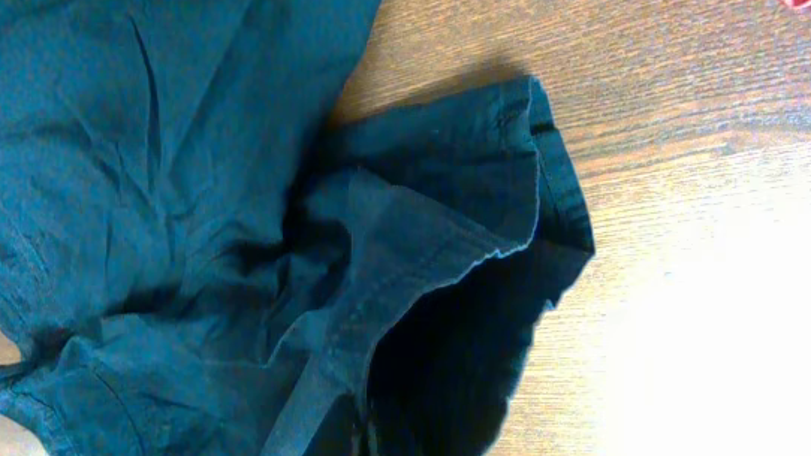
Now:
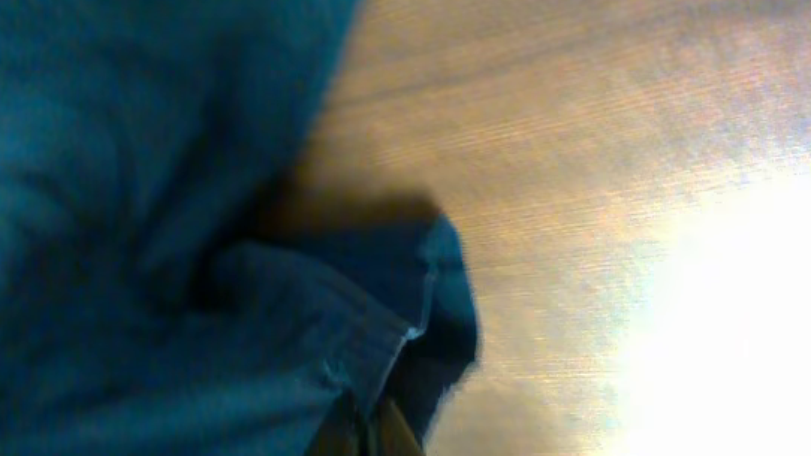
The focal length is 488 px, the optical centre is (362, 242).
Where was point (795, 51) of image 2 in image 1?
out of view
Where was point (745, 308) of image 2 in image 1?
[802, 438]
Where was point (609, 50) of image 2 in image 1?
[652, 155]
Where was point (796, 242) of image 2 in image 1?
out of view
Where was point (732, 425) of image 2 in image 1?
out of view
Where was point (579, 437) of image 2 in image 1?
out of view
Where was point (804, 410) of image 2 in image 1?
out of view
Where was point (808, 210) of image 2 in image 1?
out of view
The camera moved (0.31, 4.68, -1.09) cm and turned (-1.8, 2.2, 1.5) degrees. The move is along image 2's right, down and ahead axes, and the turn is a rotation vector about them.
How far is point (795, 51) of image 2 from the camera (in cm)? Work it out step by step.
In image 1: out of view, so can't triangulate
Estimated depth ~ 22.6 cm
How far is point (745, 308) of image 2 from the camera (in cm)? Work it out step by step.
In image 1: (802, 438)
Lens distortion: small
With the camera's turn undone = (802, 438) rotated by (1.8, -2.2, -1.5) degrees = (769, 404)
Shift in y = 404 - 308 = 96 px
Pixels from centre = 404 - 242 = 162 px
Depth = (focal length * move down - pixels from centre * move ahead) / shift = (488 * 4.68 - 162 * (-1.09)) / 96 = (2283.84 - (-176.58)) / 96 = 2460.42 / 96 = 25.6 cm
